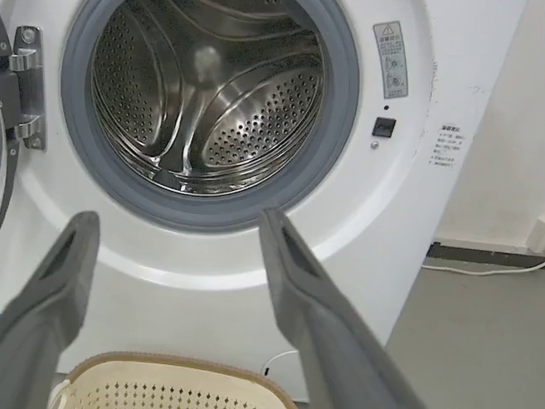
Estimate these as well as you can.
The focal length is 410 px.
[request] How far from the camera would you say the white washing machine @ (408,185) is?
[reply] about 510 mm
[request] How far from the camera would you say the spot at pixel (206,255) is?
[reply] about 541 mm
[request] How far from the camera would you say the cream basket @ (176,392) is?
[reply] about 542 mm
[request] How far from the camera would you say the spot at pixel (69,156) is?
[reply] about 458 mm
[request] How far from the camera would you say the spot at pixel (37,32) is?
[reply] about 392 mm
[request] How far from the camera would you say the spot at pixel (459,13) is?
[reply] about 433 mm
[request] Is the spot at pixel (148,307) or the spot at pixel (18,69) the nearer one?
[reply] the spot at pixel (18,69)
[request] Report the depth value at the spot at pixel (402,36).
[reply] about 452 mm
